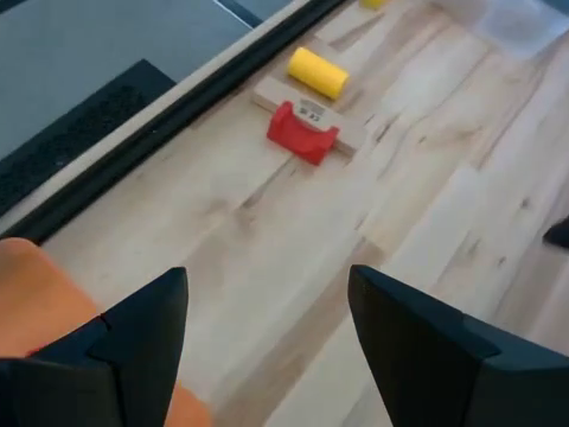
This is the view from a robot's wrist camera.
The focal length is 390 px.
<question>Find the distance between the red block and the camera.</question>
<answer>The red block is at a depth of 376 mm.</answer>
<question>Give your best guess for how wide the yellow cylinder is.</question>
<answer>Edge to edge, the yellow cylinder spans 31 mm.</answer>
<question>distance from camera to the yellow cylinder?</question>
<answer>The distance from the camera to the yellow cylinder is 398 mm.</answer>
<question>What's the physical length of the yellow cylinder?</question>
<answer>Lengthwise, the yellow cylinder comes in at around 65 mm.</answer>
